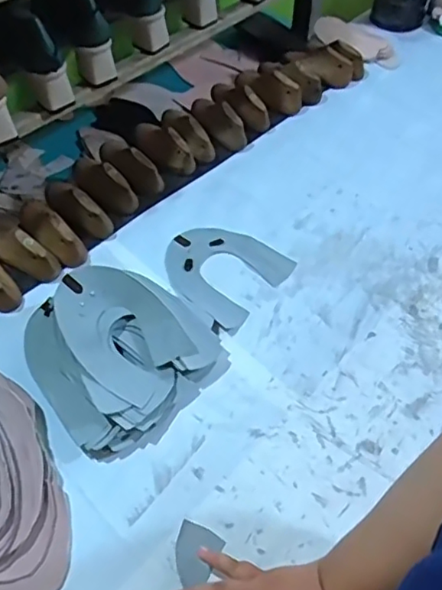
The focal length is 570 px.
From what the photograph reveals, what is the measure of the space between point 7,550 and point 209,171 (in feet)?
1.89

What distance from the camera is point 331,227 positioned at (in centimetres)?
83.4

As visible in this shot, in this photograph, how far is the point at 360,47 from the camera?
1.05 m

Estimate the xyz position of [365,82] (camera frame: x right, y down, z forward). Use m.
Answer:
(0.268, -0.394, 1.037)

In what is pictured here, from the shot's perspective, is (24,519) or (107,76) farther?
(107,76)

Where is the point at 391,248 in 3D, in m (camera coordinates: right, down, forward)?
(0.247, -0.067, 0.817)

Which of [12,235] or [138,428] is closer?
[138,428]

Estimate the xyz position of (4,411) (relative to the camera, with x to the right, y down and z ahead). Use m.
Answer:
(-0.239, 0.128, 0.640)

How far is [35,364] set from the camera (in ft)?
2.19

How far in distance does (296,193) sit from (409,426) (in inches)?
15.33

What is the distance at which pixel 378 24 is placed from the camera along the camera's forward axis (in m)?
1.14

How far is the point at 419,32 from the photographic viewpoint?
3.585 feet

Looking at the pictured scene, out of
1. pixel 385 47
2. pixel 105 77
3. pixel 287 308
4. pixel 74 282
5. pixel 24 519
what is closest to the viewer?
pixel 24 519

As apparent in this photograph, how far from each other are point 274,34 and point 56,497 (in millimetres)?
1094

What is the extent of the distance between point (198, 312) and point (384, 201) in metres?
0.35

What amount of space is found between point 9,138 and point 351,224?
0.50 m

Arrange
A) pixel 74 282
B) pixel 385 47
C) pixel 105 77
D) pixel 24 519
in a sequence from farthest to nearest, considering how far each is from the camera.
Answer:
pixel 385 47 > pixel 105 77 > pixel 74 282 > pixel 24 519

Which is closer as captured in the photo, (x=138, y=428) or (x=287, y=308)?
(x=138, y=428)

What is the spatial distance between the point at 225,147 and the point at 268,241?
0.679ft

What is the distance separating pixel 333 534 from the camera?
23.73 inches

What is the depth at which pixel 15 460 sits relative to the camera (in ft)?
2.01

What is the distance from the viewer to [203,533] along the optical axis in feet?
1.96

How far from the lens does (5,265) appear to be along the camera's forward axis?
0.79 m
